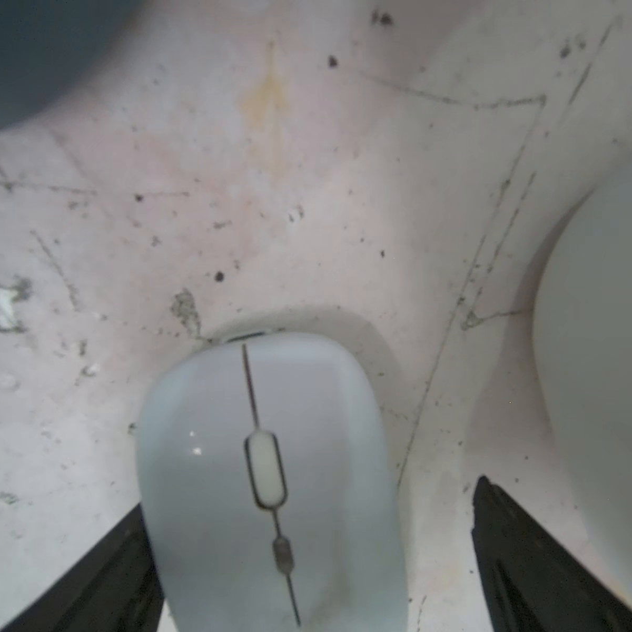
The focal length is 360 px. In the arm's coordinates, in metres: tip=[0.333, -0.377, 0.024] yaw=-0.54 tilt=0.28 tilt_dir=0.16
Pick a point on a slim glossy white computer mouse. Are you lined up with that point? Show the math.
Slim glossy white computer mouse: at (264, 481)
Spot straight below the gripper: (325, 508)
Gap right in the image ≈ -0.015 m
Gap up in the image ≈ 0.021 m
Image right, in the arm's axes = (cos(yaw), sin(yaw)) = (cos(-0.54), sin(-0.54)) = (0.858, -0.514)
Image up, in the arm's axes = (-sin(yaw), cos(yaw)) = (0.514, 0.858)
Move = gap right · image right + gap up · image up = -0.015 · (0.858, -0.514) + 0.021 · (0.514, 0.858) = (-0.002, 0.026) m
Goal = tip + move = (0.333, -0.377) + (-0.002, 0.026) = (0.331, -0.351) m
Length of the move = √((-0.002)² + 0.026²) = 0.026 m
Lined up (within 0.02 m)? 0.026 ≥ 0.02, so no
